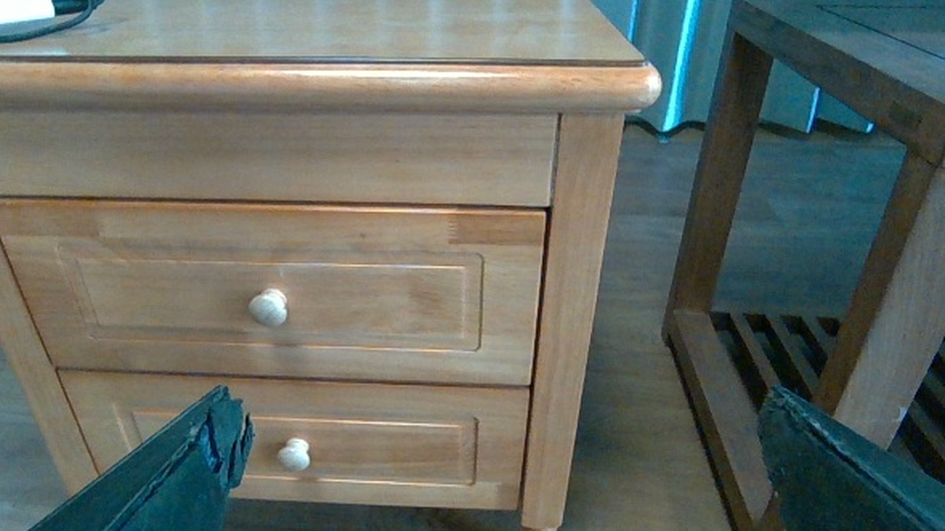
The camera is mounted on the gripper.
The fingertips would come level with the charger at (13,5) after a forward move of 33.8 cm.
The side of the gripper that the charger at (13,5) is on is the left.
